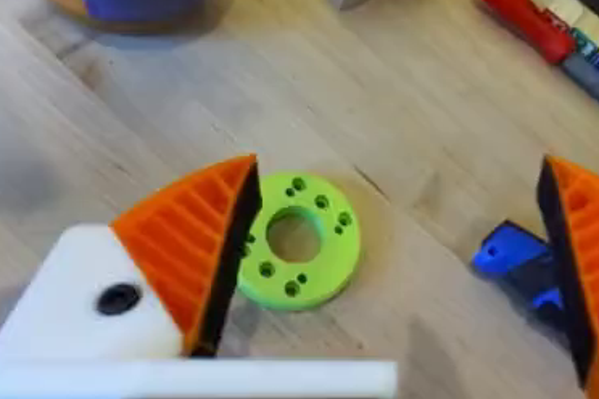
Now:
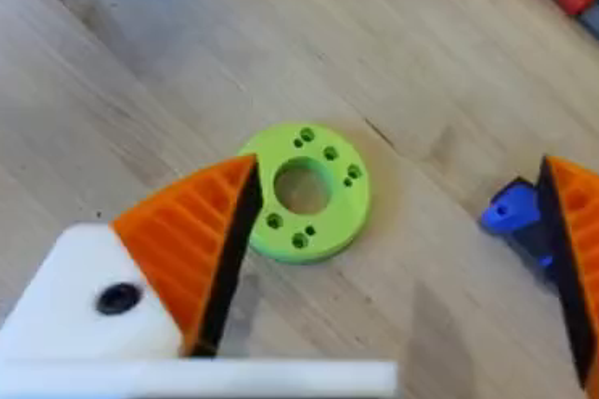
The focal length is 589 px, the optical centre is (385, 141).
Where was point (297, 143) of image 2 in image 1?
[288, 193]
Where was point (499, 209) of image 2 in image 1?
[490, 251]
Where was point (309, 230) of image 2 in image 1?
[301, 278]
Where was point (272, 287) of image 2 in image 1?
[265, 334]
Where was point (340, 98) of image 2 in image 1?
[331, 148]
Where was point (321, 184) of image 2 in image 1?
[312, 232]
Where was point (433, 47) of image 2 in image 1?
[420, 96]
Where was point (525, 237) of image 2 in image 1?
[517, 278]
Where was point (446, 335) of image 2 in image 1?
[439, 381]
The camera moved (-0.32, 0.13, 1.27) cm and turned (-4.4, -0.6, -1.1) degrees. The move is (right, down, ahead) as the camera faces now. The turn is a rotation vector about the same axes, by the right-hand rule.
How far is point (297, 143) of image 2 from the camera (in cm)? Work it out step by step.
In image 1: (288, 193)
Lens distortion: small
With the camera's turn undone = (288, 193) rotated by (4.4, 0.6, 1.1) degrees = (294, 146)
Disparity in x = 294 - 297 = -3 px, too small to triangulate
Depth by eye ~ 37.8 cm
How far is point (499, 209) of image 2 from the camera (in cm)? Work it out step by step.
In image 1: (490, 251)
Lens distortion: small
With the camera's turn undone = (490, 251) rotated by (4.4, 0.6, 1.1) degrees = (493, 207)
Disparity in x = 493 - 499 = -6 px, too small to triangulate
Depth by eye ~ 39.7 cm
